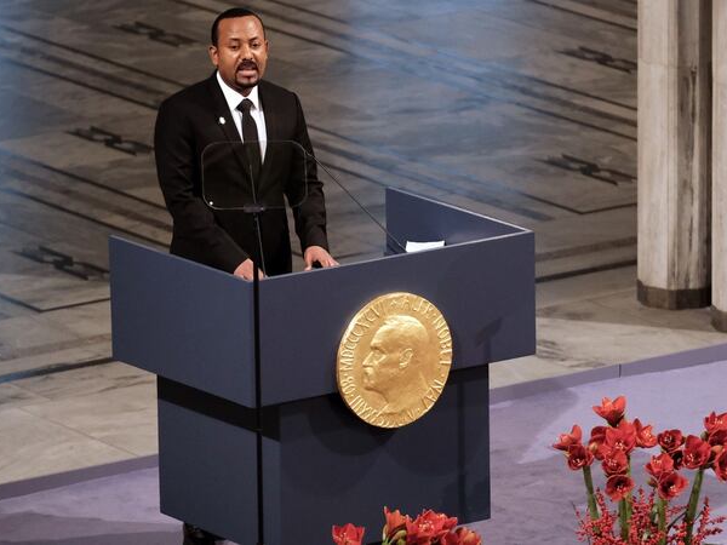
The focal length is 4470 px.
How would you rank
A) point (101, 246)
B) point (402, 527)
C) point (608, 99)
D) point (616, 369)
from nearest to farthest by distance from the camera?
1. point (402, 527)
2. point (616, 369)
3. point (101, 246)
4. point (608, 99)

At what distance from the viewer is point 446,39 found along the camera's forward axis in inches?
1123

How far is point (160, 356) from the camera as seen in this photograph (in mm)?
12411

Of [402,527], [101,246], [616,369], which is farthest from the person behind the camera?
[101,246]

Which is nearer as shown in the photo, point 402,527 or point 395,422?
point 402,527

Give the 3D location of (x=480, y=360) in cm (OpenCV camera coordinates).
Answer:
(33, 25, 1252)

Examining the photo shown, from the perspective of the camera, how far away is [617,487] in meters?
9.39

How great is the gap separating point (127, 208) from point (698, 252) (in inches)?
159

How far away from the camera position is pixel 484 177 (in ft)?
75.1

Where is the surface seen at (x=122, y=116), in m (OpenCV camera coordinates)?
(-1.36, -0.88, 25.28)

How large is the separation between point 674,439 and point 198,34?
1914cm

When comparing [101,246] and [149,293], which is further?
[101,246]

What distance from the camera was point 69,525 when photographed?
14.5 meters

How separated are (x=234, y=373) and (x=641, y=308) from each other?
7639 mm

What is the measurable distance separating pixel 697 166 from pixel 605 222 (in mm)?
2754

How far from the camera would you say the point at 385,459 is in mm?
12398

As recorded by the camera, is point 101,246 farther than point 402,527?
Yes

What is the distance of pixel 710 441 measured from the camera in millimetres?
9791

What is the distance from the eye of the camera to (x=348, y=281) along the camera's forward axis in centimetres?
1192

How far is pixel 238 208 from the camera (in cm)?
1100

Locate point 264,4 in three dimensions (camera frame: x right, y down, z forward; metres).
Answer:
(-0.67, -1.83, 30.44)

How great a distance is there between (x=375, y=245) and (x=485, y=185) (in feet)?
5.86

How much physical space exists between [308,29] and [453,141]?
5092mm
